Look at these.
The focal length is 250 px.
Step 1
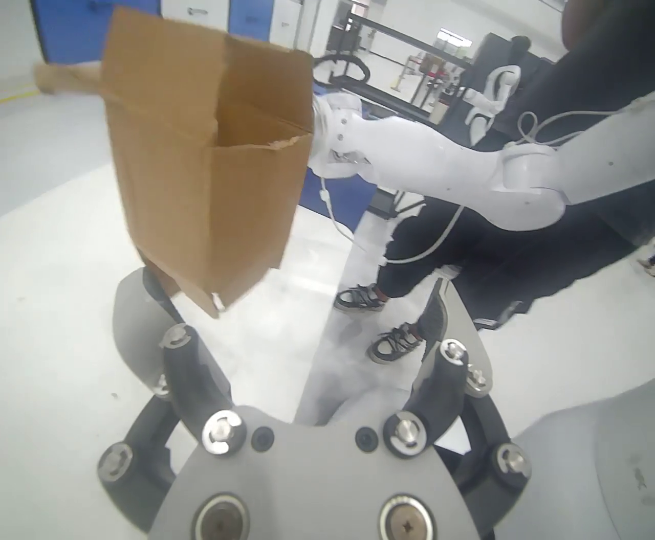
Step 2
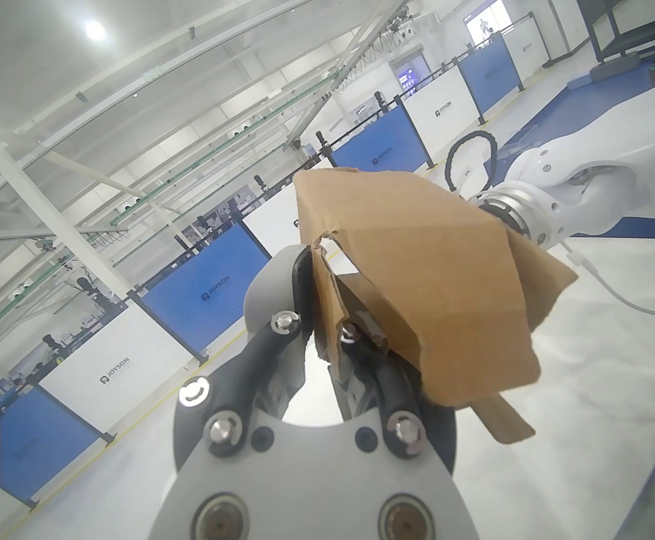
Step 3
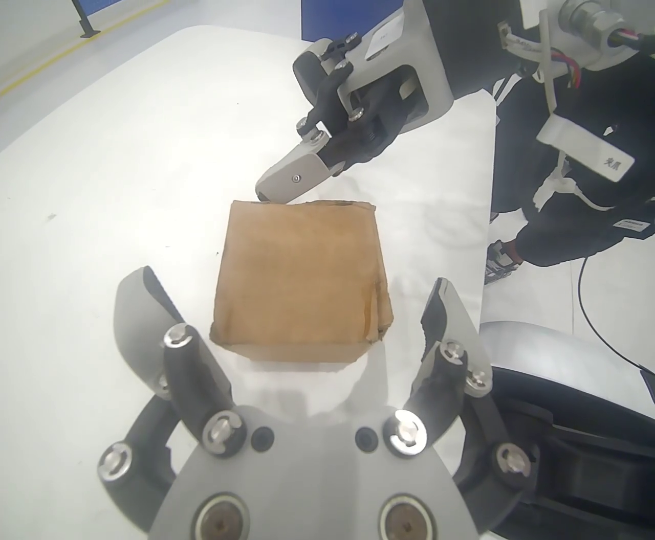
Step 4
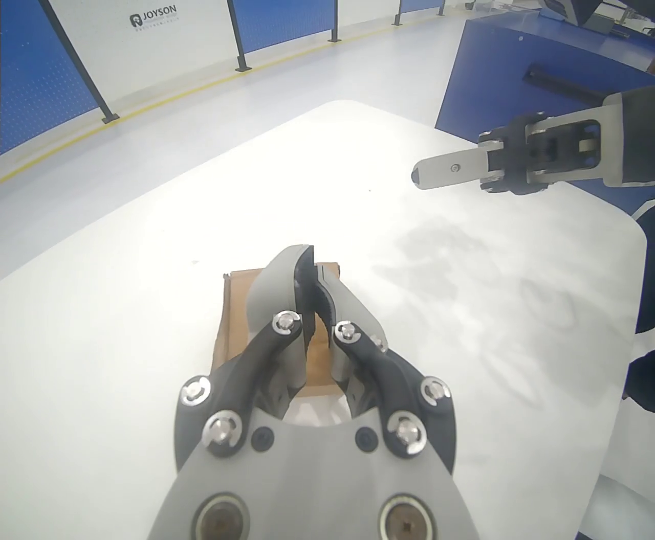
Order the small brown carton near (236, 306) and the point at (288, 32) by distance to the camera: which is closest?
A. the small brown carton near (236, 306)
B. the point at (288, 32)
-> A
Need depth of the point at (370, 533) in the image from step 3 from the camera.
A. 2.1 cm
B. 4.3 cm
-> B
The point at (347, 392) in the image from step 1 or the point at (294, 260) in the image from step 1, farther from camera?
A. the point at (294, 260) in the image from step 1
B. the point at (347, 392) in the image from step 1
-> B
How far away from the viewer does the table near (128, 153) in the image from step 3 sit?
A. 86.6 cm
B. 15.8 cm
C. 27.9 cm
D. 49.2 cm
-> C
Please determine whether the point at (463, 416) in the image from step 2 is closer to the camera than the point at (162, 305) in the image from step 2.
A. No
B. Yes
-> B
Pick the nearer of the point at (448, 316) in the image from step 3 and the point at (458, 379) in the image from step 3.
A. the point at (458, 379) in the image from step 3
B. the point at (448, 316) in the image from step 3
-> A
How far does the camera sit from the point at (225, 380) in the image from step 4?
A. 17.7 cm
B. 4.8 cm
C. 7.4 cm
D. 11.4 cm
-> C
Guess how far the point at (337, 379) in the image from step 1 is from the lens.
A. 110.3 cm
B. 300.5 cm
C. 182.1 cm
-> A
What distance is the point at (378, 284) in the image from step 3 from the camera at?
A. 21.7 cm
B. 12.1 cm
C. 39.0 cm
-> B
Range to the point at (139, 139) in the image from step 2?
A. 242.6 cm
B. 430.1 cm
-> B
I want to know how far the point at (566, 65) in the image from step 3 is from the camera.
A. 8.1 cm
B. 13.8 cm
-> A
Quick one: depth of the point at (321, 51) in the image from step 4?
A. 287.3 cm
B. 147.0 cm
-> A
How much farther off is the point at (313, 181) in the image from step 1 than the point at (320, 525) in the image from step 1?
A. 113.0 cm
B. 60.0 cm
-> B
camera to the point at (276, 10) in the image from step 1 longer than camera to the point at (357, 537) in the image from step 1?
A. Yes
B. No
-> A
